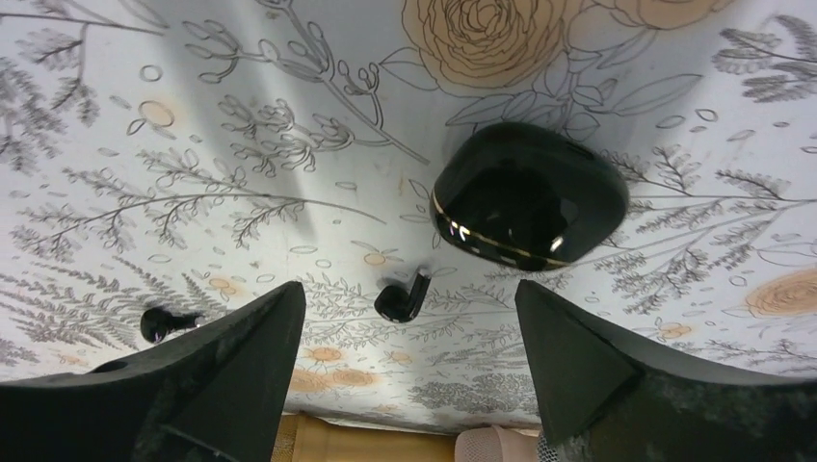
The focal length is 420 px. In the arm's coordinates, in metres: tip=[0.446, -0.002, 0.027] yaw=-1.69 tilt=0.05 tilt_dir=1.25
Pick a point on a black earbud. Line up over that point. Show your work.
Black earbud: pixel (398, 303)
Where the gripper would land: (412, 245)
Gap right in the image ≈ -0.005 m
Gap up in the image ≈ -0.032 m
Image right, in the arm's axes = (cos(yaw), sin(yaw)) = (cos(-1.69), sin(-1.69)) = (-0.119, -0.993)
Image up, in the arm's axes = (-sin(yaw), cos(yaw)) = (0.993, -0.119)
Move = gap right × image right + gap up × image up = -0.005 × (-0.119, -0.993) + (-0.032) × (0.993, -0.119) = (-0.031, 0.009) m
Goal = tip + move = (0.446, -0.002) + (-0.031, 0.009) = (0.415, 0.007) m
Length of the move = √((-0.031)² + 0.009²) = 0.032 m
Already lined up (within 0.02 m)? 0.032 ≥ 0.02, so no
